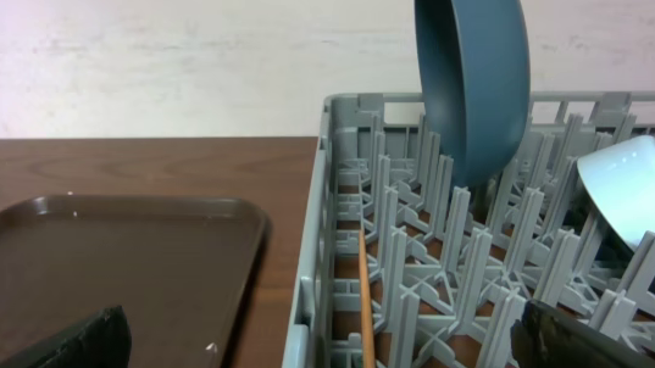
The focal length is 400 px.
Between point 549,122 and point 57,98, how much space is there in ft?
2.332

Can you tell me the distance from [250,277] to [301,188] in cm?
16.1

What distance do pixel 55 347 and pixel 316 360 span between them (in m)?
0.165

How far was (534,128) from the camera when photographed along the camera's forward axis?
1.582ft

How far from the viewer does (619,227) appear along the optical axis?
27.5 cm

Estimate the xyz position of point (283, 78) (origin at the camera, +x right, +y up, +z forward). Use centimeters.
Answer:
(-6.5, 15.4, 58.1)

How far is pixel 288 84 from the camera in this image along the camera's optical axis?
0.585 metres

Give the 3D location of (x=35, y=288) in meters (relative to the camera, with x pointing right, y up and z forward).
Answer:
(-0.258, -0.092, 0.337)

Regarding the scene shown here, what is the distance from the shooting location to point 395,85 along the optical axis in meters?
0.582

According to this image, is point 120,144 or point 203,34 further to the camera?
point 120,144

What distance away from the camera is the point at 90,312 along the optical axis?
312mm

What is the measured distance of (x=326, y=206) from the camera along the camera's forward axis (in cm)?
31.8

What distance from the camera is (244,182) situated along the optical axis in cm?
50.1

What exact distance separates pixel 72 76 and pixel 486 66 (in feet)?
1.963

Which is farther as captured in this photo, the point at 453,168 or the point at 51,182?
the point at 51,182

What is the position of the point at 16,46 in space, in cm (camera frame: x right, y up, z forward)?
(-45.8, 20.2, 56.8)

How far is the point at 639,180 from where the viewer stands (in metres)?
0.283

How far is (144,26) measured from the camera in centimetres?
55.0

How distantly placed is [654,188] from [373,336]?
0.721ft

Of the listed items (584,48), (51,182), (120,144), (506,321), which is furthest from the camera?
(120,144)

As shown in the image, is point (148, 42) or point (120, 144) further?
point (120, 144)

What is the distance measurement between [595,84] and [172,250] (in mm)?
603

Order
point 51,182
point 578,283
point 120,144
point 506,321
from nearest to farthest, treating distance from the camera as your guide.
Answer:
point 506,321 < point 578,283 < point 51,182 < point 120,144
